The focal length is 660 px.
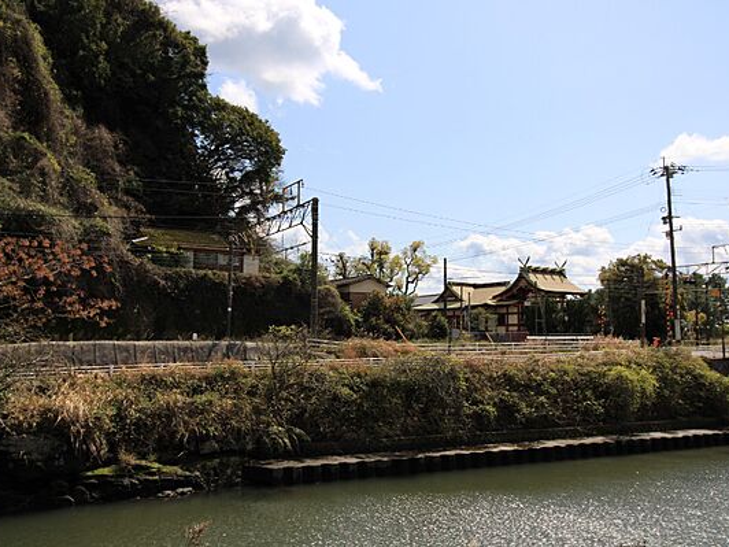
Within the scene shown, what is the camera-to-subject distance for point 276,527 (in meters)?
12.7

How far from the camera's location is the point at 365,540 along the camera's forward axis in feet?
39.0

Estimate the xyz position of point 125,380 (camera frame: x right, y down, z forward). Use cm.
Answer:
(-608, 272, 1667)

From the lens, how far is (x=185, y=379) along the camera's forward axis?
17464 mm

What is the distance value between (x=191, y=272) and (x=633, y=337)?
29.9m

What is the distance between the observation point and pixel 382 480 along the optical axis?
55.7 feet

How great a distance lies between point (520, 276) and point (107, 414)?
36.1m

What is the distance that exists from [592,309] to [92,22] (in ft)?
121

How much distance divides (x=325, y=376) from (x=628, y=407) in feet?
37.7

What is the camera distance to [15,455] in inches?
548

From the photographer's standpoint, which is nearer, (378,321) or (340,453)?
(340,453)

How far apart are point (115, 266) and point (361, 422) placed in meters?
14.5

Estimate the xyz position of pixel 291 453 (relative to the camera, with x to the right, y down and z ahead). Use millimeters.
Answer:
(-1939, 4742, 17425)

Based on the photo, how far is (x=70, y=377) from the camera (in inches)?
630

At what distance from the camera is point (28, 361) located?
14.9 metres

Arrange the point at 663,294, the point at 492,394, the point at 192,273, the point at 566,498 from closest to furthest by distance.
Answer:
the point at 566,498, the point at 492,394, the point at 192,273, the point at 663,294

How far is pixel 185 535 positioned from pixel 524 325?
126 feet

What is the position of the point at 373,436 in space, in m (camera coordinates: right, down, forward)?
(0.25, 4.68, 19.00)

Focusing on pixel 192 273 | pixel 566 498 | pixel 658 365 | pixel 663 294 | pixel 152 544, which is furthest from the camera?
pixel 663 294

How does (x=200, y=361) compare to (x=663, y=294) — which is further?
(x=663, y=294)

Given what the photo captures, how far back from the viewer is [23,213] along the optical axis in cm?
2418

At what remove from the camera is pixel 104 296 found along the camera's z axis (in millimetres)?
27192

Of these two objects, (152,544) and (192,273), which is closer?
(152,544)
